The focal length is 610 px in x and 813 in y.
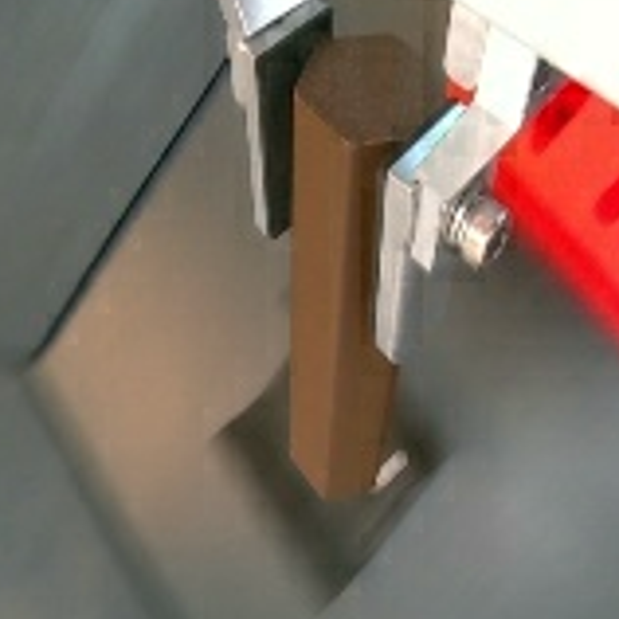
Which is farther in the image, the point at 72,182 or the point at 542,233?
the point at 72,182

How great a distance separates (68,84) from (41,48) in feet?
0.082

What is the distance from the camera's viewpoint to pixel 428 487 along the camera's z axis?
0.410 meters

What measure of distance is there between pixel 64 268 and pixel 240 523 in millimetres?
220

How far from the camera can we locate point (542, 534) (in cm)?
38.2

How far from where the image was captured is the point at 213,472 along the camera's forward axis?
0.470 metres

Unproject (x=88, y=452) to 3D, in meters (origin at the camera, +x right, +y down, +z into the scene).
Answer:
(-0.187, 0.091, 0.514)

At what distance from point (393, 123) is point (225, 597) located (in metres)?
0.390

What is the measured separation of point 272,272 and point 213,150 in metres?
0.091

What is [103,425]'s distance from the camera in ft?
1.673

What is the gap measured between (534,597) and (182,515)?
10.41 inches

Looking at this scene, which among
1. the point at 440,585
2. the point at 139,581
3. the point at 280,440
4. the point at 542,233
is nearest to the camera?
the point at 542,233

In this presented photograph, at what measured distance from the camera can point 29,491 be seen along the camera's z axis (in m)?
0.486

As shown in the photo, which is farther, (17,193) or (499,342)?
(17,193)

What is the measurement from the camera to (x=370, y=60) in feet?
0.456

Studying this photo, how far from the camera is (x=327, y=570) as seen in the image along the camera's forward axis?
40.2cm

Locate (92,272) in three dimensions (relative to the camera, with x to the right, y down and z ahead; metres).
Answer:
(-0.185, -0.023, 0.527)

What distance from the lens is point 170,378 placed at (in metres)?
0.491

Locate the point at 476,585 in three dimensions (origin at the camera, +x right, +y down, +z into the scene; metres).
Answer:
(0.111, 0.138, 0.394)

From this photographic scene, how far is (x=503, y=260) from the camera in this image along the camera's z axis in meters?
0.408

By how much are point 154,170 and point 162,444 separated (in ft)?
0.554

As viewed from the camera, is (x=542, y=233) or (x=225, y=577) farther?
(x=225, y=577)

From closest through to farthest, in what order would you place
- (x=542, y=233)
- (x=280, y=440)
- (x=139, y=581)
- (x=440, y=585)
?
(x=542, y=233), (x=440, y=585), (x=280, y=440), (x=139, y=581)
